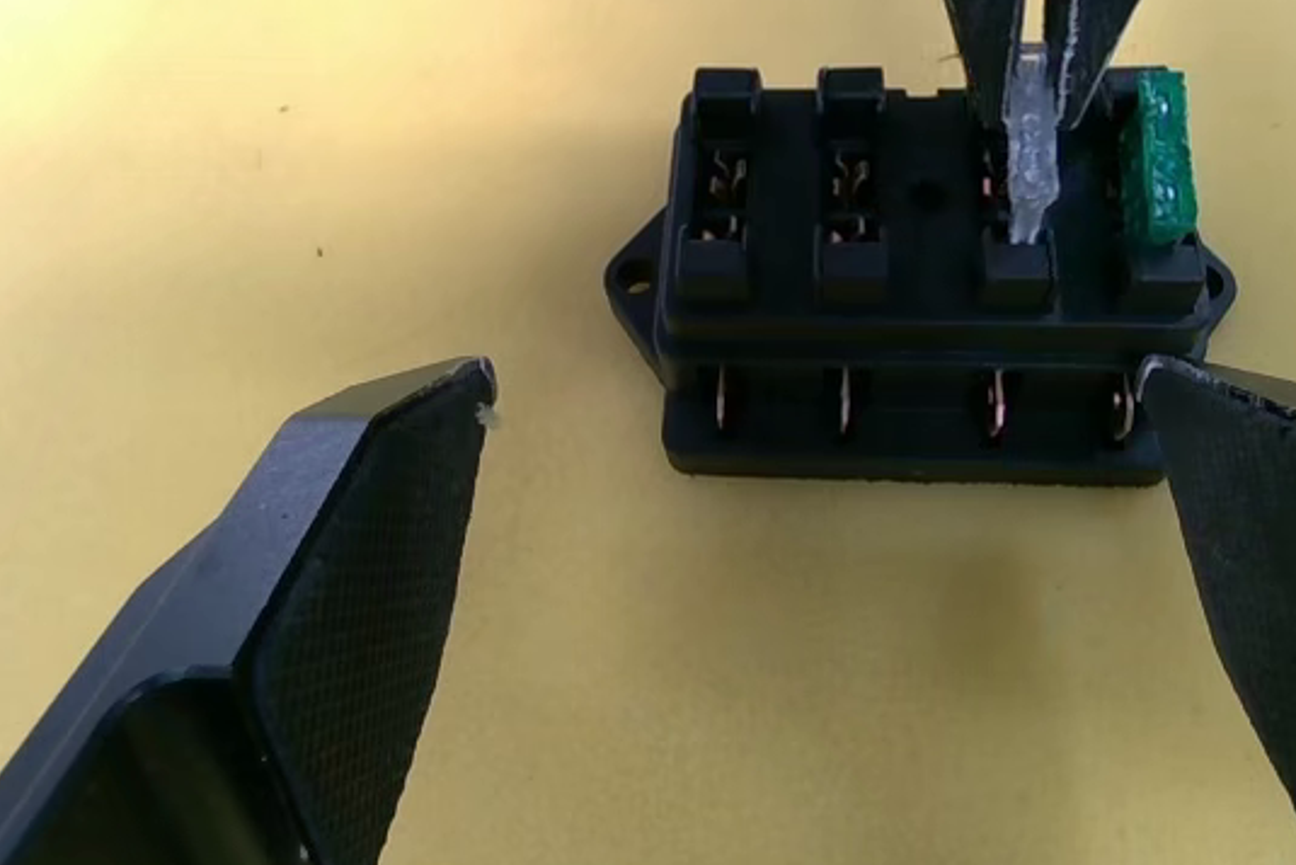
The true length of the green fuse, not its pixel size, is 19 millimetres.
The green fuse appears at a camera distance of 99 millimetres.
